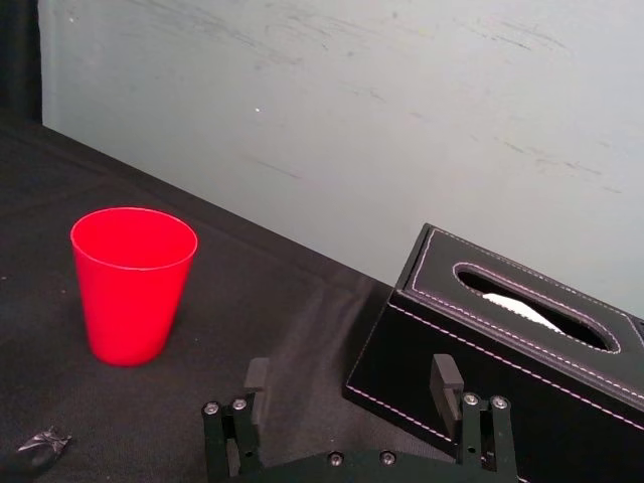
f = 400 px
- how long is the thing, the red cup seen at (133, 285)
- 9.5 centimeters
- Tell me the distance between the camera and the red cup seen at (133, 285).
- 20.1 centimeters
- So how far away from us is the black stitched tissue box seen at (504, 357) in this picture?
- 21.7 centimeters
